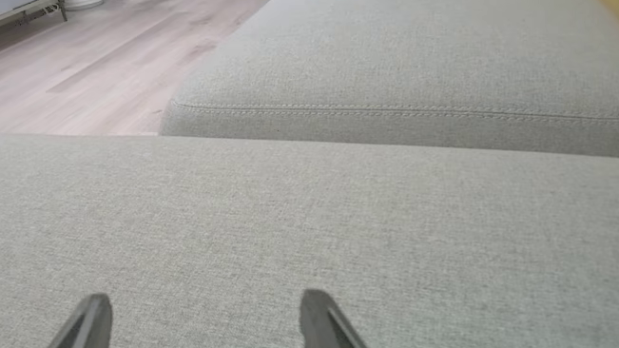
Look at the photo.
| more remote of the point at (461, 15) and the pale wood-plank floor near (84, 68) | The pale wood-plank floor near (84, 68). |
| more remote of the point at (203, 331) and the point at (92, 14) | The point at (92, 14). |
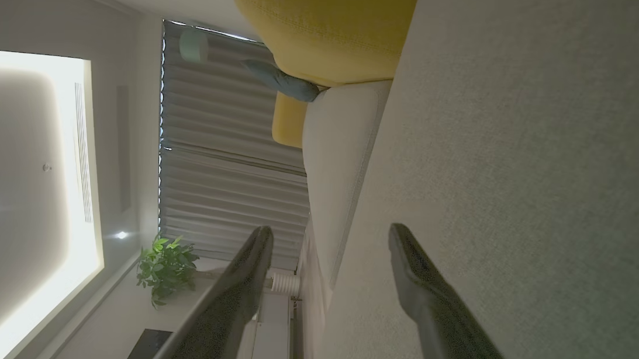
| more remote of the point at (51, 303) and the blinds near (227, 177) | The blinds near (227, 177). |
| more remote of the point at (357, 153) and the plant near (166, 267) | The plant near (166, 267). |
